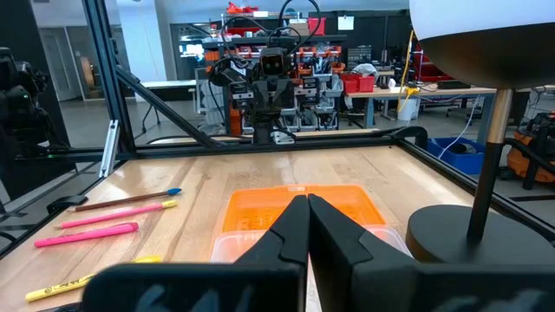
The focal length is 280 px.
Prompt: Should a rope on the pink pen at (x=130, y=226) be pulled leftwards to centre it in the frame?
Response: no

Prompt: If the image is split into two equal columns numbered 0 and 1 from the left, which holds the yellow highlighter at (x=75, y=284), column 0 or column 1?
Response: column 0

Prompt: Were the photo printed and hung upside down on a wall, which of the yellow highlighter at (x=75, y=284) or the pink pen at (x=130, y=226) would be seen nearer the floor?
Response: the pink pen

